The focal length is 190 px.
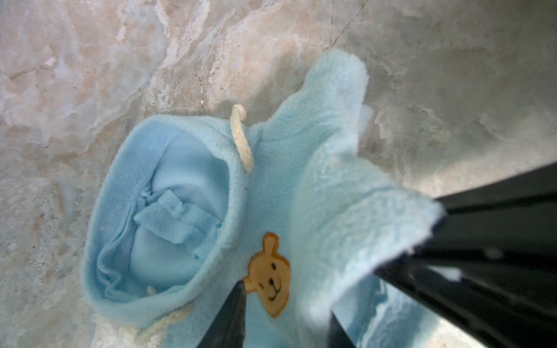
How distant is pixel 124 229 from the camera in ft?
0.383

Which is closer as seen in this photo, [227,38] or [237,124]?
[237,124]

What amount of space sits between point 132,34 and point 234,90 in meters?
0.084

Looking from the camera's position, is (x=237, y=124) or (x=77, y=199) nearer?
(x=237, y=124)

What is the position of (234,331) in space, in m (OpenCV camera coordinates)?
(-0.014, 0.050, 0.068)

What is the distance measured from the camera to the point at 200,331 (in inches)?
4.58

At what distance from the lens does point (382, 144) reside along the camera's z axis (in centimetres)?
13.3

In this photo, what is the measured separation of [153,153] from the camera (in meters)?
0.121

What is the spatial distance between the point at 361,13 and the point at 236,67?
0.097 metres

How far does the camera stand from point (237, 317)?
73mm

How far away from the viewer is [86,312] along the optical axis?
0.128 metres

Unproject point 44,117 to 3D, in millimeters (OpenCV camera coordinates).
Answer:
(-162, -41, 137)

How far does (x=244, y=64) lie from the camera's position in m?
0.138

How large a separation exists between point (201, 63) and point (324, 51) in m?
0.087

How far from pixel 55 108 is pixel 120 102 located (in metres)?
0.046

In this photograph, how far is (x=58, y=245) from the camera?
13.1 cm
